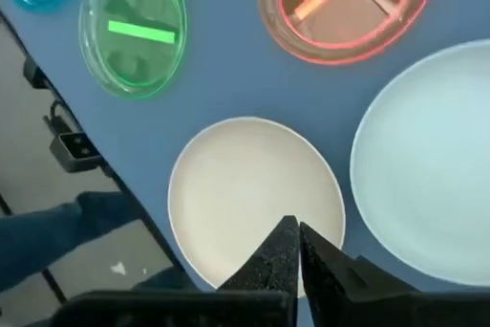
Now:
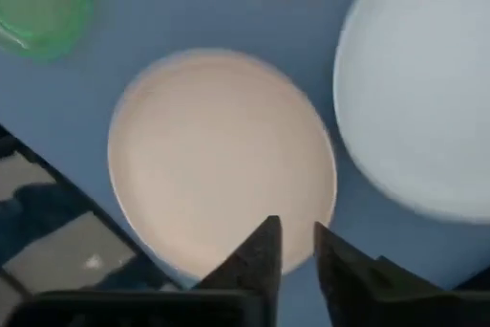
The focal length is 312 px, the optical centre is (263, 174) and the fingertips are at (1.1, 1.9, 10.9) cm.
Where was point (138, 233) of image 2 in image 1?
[179, 244]
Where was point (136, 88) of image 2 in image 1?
[202, 137]
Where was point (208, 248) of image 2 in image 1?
[231, 265]
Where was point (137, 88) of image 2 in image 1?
[202, 137]
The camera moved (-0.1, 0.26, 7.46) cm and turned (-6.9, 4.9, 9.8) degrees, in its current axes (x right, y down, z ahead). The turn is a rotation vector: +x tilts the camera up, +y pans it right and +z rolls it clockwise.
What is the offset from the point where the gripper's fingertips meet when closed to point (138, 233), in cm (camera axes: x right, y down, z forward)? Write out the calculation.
In image 1: (179, 244)
Lens distortion: small
Corrected for the turn = (179, 244) rotated by (6.9, -4.9, -9.8) degrees = (162, 222)
Disparity in x = 162 - 138 = 24 px
Pixels from centre = 162 - 263 = -101 px
Depth = (focal length * move right - pixels from centre * move ahead) / disparity = (312 * (-0.1) - (-101) * 7.46) / 24 = (-31.2 - (-753.46)) / 24 = 722.26 / 24 = 30.1 cm
Right of the camera = (x - centre x) * depth / focal length = (138 - 263) * 30.1 / 312 = -12.1 cm
Down from the camera = (y - centre y) * depth / focal length = (233 - 174) * 30.1 / 312 = 5.7 cm
Offset = (right, down, depth) - fingertips = (-12.1, 5.7, 30.1) - (1.1, 1.9, 10.9) = (-13.2, 3.8, 19.2) cm
Between the fingers? no
